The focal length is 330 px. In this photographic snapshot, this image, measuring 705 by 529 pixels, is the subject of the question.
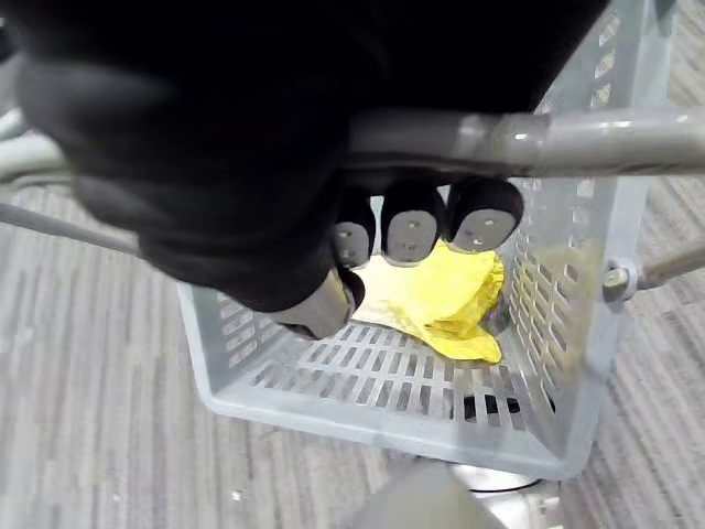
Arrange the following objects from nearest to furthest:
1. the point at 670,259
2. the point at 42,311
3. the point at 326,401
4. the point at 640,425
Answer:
1. the point at 670,259
2. the point at 326,401
3. the point at 640,425
4. the point at 42,311

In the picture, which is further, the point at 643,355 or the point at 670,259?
the point at 643,355

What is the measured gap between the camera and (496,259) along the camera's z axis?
0.37 metres

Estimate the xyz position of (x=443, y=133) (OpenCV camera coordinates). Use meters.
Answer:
(0.019, -0.028, 0.064)

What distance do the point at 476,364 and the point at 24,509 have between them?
839 millimetres

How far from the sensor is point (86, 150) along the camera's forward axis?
0.05 m

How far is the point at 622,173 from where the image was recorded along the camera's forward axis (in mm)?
65

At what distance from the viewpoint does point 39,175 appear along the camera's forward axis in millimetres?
80

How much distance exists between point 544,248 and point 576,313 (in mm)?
72

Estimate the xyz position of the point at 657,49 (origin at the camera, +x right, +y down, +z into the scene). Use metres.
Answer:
(0.149, -0.109, 0.153)

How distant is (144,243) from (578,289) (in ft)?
0.69

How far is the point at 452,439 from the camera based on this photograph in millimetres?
230

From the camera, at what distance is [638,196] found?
6.09 inches

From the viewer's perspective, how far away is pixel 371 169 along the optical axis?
74mm

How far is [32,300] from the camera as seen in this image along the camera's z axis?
77.9 cm

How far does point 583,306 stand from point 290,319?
0.17 meters

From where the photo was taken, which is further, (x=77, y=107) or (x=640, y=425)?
(x=640, y=425)

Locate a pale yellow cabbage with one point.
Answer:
(441, 303)
